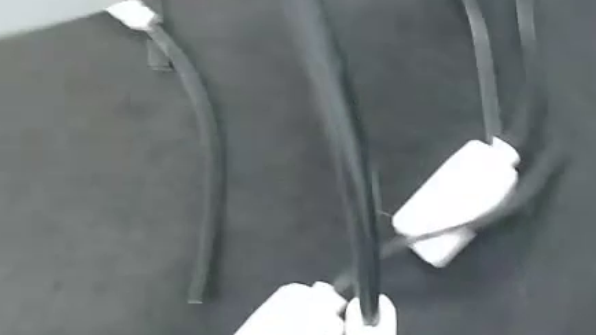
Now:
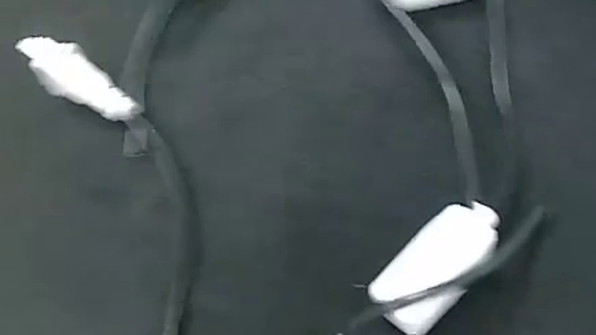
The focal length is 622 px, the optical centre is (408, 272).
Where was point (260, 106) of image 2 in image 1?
[284, 21]
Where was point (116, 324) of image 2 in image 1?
[151, 238]
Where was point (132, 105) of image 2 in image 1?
[152, 14]
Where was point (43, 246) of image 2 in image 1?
[75, 158]
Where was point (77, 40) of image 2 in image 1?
out of view
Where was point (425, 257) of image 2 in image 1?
[446, 193]
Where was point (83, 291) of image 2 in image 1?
[117, 205]
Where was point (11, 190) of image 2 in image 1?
[38, 99]
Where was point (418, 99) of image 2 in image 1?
[444, 21]
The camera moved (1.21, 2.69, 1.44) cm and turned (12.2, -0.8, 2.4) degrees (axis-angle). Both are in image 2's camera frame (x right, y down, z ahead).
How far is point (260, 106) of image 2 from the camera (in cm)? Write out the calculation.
Match in image 1: (284, 21)
Lens distortion: small
Corrected for the turn = (284, 21) rotated by (-12.2, 0.8, -2.4) degrees = (293, 170)
Shift in y = 170 - 106 = 64 px
Pixels from centre = 170 - 272 = -102 px
Depth = (focal length * move down - pixels from centre * move ahead) / shift = (622 * 2.69 - (-102) * 1.44) / 64 = (1673.18 - (-146.88)) / 64 = 1820.06 / 64 = 28.4 cm
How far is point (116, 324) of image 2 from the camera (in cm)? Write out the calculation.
Match in image 1: (151, 238)
Lens distortion: small
Corrected for the turn = (151, 238) rotated by (-12.2, 0.8, -2.4) degrees = (159, 382)
Shift in y = 382 - 324 = 58 px
Pixels from centre = 382 - 272 = 110 px
Depth = (focal length * move down - pixels from centre * move ahead) / shift = (622 * 2.69 - 110 * 1.44) / 58 = (1673.18 - 158.4) / 58 = 1514.78 / 58 = 26.1 cm
